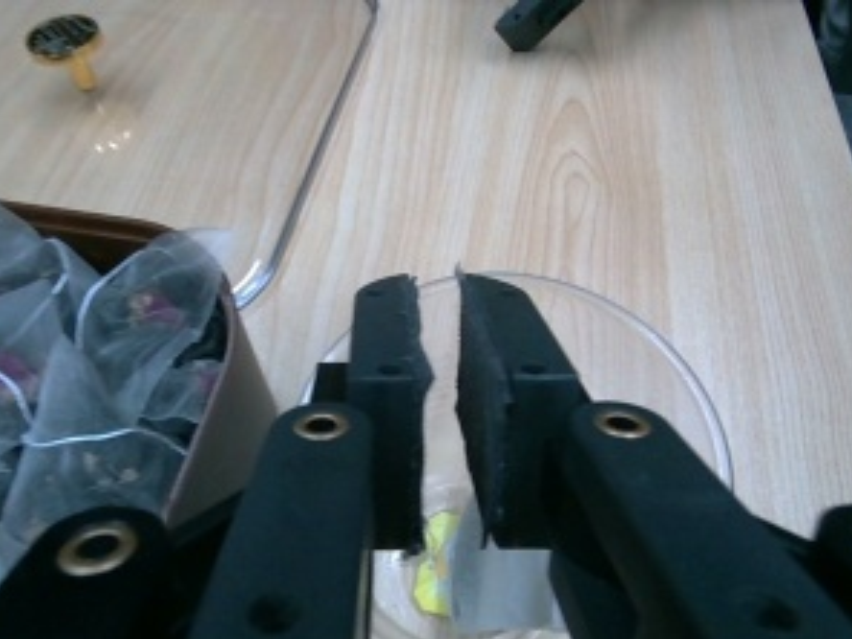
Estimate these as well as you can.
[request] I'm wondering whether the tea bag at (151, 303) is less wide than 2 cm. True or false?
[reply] False.
